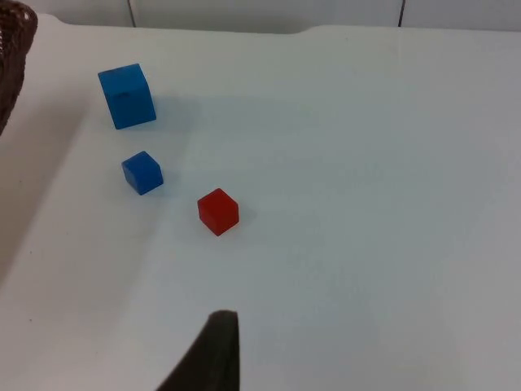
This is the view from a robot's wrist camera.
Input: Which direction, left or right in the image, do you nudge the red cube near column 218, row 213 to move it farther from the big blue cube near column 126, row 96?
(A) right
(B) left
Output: A
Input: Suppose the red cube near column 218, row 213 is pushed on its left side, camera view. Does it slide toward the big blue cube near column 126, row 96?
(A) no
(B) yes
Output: A
